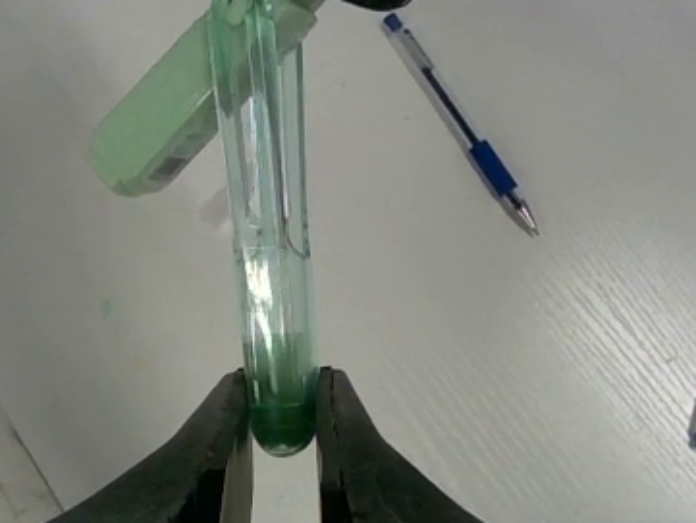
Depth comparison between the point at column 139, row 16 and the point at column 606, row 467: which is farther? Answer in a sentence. The farther one is the point at column 139, row 16.
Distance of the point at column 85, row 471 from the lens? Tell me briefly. Roughly 373 mm.
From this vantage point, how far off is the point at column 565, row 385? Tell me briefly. 366 mm or so.
